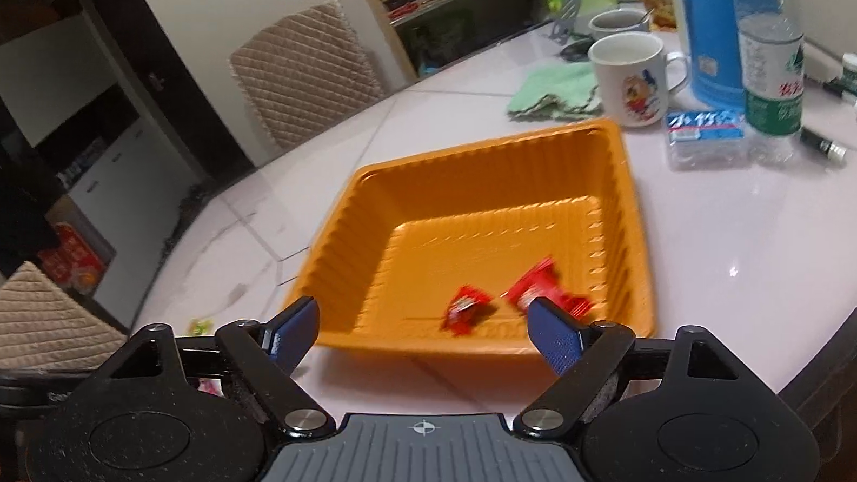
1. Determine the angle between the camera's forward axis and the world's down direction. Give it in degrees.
About 50 deg.
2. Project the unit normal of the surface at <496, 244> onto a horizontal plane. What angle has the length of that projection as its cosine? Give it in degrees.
About 90 deg.
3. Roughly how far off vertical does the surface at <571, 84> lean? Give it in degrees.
About 83 deg.
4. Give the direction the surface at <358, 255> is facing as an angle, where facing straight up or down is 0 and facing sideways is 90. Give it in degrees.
About 73 deg.
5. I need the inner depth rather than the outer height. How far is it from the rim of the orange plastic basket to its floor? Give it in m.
About 0.066 m.
